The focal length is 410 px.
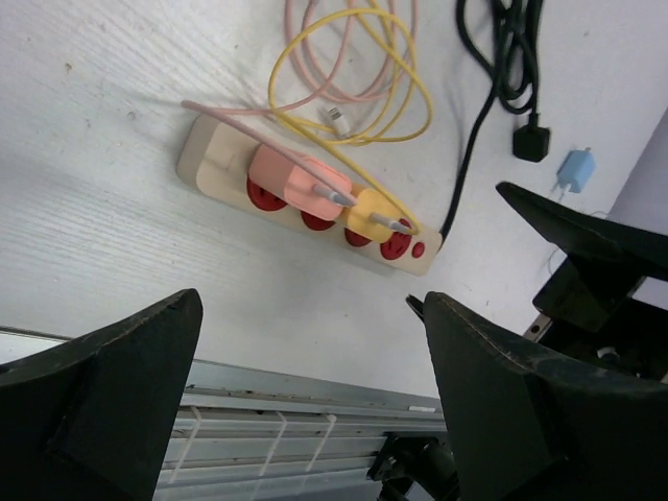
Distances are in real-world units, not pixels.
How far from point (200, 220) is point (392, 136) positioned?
0.576ft

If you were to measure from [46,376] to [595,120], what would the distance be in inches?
27.21

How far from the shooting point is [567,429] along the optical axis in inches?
2.44

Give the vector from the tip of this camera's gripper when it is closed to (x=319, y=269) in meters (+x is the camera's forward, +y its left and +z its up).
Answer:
(0.198, 0.000, 0.004)

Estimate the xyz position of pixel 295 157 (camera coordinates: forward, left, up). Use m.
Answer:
(0.208, 0.015, 0.049)

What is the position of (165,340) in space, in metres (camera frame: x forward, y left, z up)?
(0.120, 0.047, -0.025)

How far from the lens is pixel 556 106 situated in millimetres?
492

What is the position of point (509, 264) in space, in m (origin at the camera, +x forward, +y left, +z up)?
(0.568, -0.256, -0.014)

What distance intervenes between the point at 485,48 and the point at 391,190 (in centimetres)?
16.0

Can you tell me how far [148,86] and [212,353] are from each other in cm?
19.0

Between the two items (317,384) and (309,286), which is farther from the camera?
(317,384)

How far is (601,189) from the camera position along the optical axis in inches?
26.83

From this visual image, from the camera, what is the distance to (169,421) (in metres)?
0.124

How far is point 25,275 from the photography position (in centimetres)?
21.6

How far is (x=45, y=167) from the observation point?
20.5 cm

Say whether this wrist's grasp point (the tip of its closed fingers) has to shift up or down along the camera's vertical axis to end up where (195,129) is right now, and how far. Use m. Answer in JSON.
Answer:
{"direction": "up", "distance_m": 0.089}

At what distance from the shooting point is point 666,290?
0.700 meters

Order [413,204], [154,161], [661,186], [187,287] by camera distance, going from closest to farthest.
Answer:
[154,161] < [187,287] < [413,204] < [661,186]

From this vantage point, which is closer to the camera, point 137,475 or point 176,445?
point 137,475

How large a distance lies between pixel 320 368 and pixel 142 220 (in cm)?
22.6

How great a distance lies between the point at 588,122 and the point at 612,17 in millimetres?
126

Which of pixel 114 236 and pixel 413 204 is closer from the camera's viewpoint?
pixel 114 236

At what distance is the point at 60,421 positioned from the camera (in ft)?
0.241

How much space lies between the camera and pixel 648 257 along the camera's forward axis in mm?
201

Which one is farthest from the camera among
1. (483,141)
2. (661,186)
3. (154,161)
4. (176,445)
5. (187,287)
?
(661,186)

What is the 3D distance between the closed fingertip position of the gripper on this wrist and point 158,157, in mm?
146

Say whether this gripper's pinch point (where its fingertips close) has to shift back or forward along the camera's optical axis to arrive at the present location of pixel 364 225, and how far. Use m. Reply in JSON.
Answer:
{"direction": "forward", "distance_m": 0.099}
